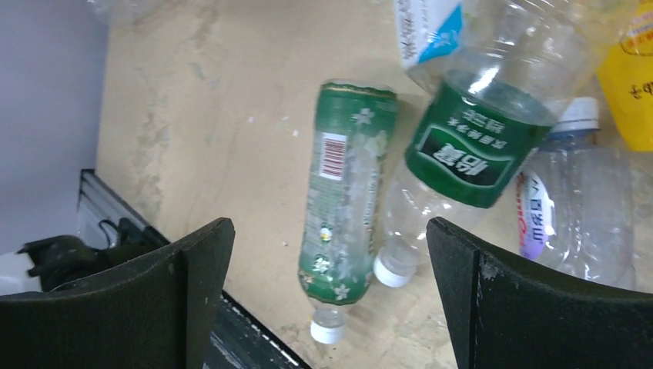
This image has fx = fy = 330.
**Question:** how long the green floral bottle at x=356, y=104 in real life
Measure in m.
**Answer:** 0.216 m

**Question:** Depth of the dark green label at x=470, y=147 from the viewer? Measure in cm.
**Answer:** 17.1 cm

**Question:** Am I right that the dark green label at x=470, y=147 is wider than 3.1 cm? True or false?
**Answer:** true

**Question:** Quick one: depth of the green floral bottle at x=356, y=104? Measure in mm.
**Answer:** 238 mm

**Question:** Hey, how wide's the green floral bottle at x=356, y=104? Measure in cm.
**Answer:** 5.6 cm

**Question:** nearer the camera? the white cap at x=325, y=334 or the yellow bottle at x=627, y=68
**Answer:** the yellow bottle

